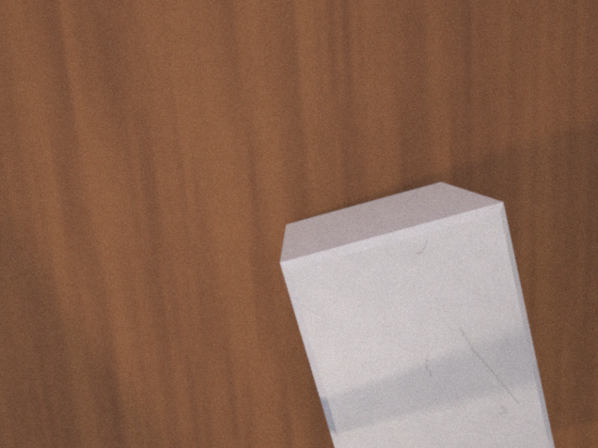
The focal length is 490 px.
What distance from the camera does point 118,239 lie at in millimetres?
126

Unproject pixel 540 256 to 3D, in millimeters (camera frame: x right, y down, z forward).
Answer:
(62, 9, 127)

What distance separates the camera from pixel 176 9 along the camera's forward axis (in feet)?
0.38

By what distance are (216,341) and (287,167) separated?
50mm

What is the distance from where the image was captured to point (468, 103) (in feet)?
0.39

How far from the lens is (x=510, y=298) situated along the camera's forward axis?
0.09 metres

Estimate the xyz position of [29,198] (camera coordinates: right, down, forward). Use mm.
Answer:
(-69, -6, 125)

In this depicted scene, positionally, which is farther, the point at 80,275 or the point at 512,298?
the point at 80,275

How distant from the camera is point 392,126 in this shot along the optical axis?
0.12m

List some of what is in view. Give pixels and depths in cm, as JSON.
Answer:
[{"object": "block", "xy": [417, 324], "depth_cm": 8.7}]

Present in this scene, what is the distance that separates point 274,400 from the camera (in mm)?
134

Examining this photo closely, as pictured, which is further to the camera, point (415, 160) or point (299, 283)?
point (415, 160)

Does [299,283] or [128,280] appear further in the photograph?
[128,280]

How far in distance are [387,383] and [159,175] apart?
0.244ft

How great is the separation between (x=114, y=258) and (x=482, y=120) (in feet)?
0.33

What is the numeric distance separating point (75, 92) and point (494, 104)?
0.336 ft

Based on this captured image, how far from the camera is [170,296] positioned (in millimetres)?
129

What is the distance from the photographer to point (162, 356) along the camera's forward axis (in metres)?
0.13
